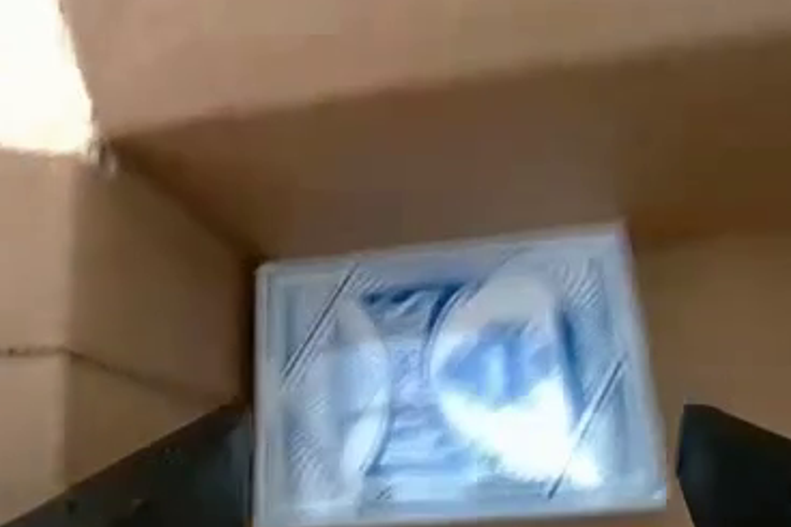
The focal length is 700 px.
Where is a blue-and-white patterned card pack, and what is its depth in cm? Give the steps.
Location: (454, 381)
Endpoints: (442, 247), (462, 519)
Apparent size = √((462 - 442)² + (519 - 247)²) = 273 px
True size ≈ 6.9 cm
Depth = focal length · true size / apparent size = 700 · 6.9 / 273 = 17.7 cm
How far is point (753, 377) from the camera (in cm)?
17.9
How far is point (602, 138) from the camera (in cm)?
14.1
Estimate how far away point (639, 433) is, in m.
0.164
